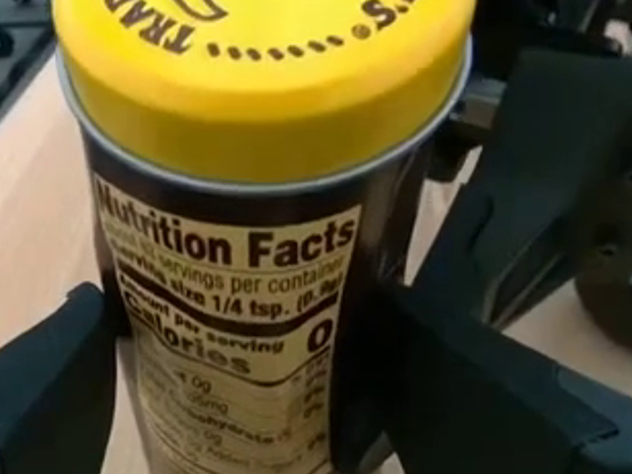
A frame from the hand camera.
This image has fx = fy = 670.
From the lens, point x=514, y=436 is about 73 mm away.
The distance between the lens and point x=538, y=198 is 117 mm.
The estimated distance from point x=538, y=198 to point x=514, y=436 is 54 mm.
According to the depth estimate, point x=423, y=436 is 93 mm from the camera.
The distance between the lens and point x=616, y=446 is 63 mm.
